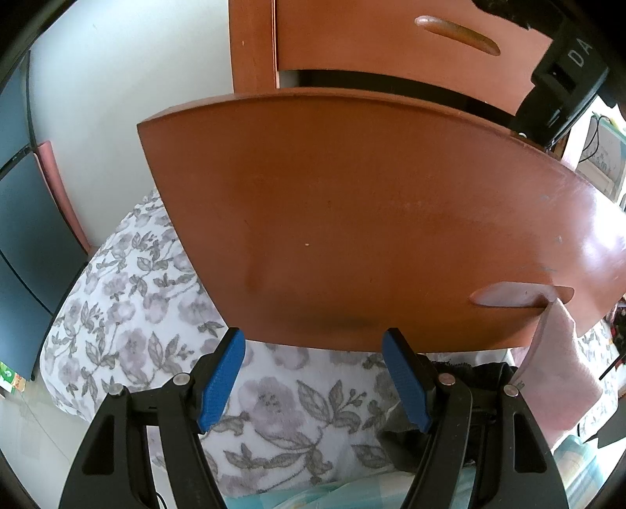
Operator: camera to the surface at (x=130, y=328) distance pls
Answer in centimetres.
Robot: 27.5 cm or so.
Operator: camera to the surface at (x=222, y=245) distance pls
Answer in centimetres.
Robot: 9.0 cm or so.
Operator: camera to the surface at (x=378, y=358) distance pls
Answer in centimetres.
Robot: 25.6 cm or so.
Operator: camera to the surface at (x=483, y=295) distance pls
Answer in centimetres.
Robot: 9.2 cm or so.
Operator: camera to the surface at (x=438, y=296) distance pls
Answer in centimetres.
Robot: 9.8 cm or so.
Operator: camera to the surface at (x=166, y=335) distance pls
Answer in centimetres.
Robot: 27.2 cm or so.
